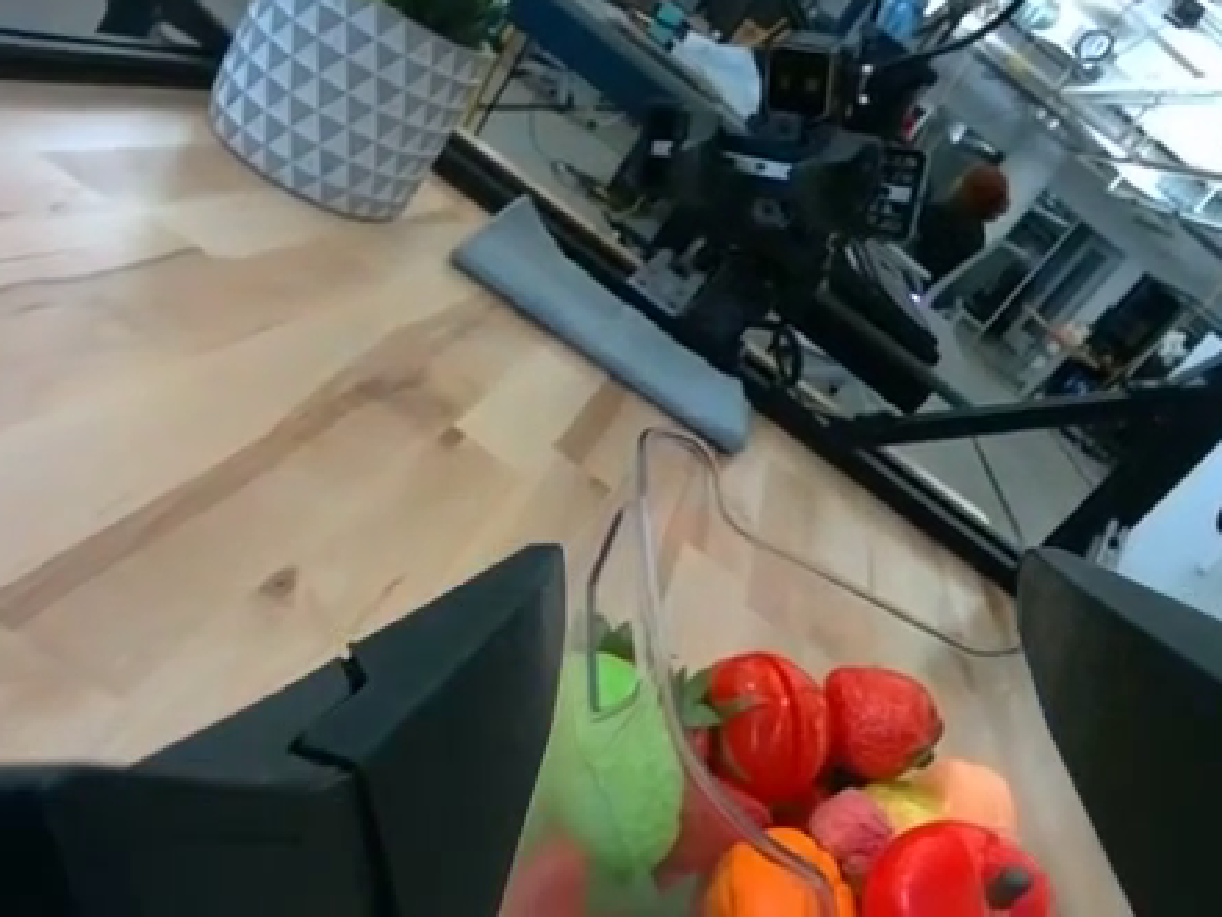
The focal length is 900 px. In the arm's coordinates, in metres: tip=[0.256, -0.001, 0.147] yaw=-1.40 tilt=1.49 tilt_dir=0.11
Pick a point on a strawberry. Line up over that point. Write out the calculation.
Strawberry: pixel (888, 727)
Going straight down, the gripper lands: below the picture
Offset right in the picture ~ 0.137 m
Offset up in the picture ~ 0.146 m
Picture right, in the arm's axes = (cos(yaw), sin(yaw)) = (cos(-1.40), sin(-1.40)) = (0.170, -0.985)
Picture up, in the arm's axes = (-sin(yaw), cos(yaw)) = (0.985, 0.170)
Move = offset right * picture right + offset up * picture up = 0.137 * (0.170, -0.985) + 0.146 * (0.985, 0.170) = (0.167, -0.110) m
Target = tip + move = (0.256, -0.001) + (0.167, -0.110) = (0.423, -0.111) m
Distance to move = sqrt(0.167**2 + (-0.110)**2) = 0.200 m
Lined up before the move (within 0.02 m)? 0.200 >= 0.02, so no
